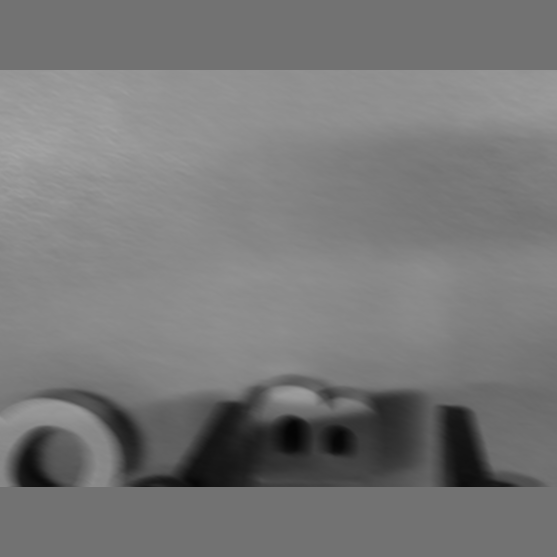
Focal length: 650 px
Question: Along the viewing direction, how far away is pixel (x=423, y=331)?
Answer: 6.6 in

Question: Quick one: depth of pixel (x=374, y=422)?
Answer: 6.4 in

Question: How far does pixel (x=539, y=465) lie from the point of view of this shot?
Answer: 6.7 in

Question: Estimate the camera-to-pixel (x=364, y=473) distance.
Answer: 6.4 in

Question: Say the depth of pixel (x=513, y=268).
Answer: 6.4 in

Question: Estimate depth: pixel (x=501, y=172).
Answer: 6.3 in

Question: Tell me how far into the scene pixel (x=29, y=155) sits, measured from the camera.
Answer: 6.6 in

